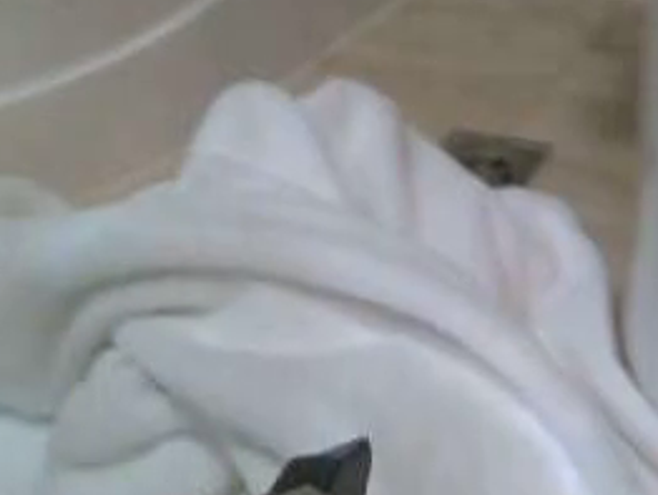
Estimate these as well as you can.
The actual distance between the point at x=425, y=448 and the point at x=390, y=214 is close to 19 centimetres.
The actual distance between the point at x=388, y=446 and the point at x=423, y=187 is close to 21 centimetres.
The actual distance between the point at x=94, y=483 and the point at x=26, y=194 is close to 21 centimetres.
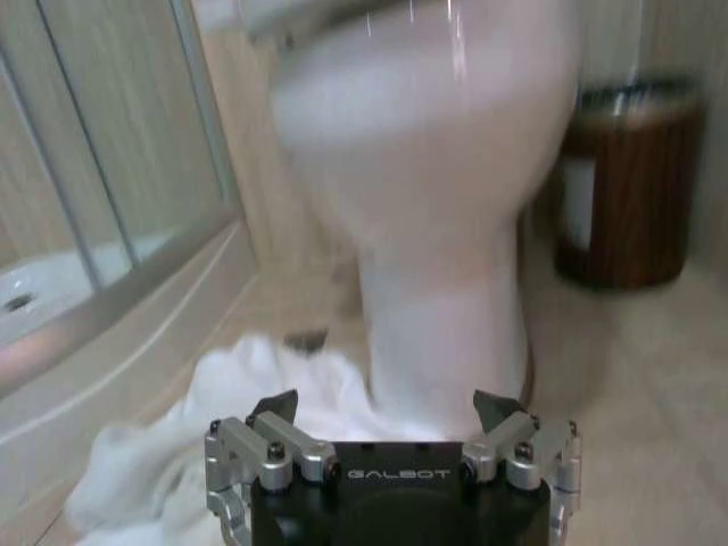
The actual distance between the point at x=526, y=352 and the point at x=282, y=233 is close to 73 centimetres.
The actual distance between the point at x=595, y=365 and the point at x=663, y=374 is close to 8 centimetres.
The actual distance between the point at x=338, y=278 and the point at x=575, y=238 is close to 56 centimetres.
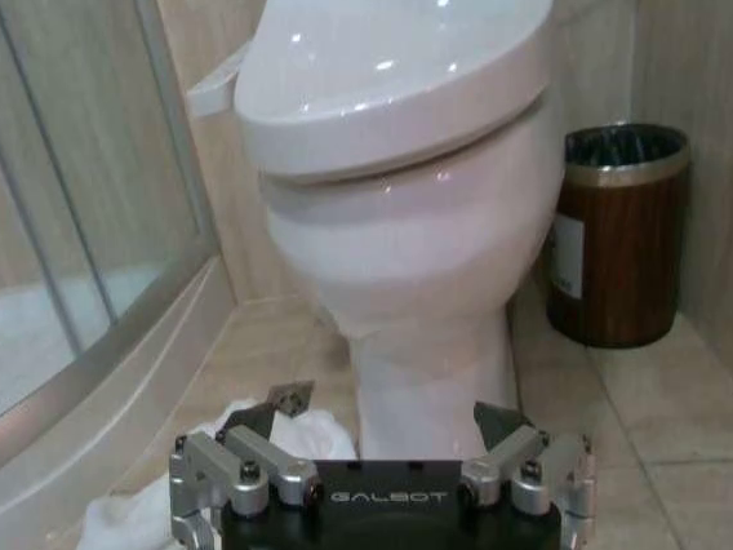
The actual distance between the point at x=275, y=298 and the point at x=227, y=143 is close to 34 centimetres.
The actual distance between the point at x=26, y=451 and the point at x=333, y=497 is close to 79 centimetres.
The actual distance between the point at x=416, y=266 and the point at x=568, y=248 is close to 55 centimetres.
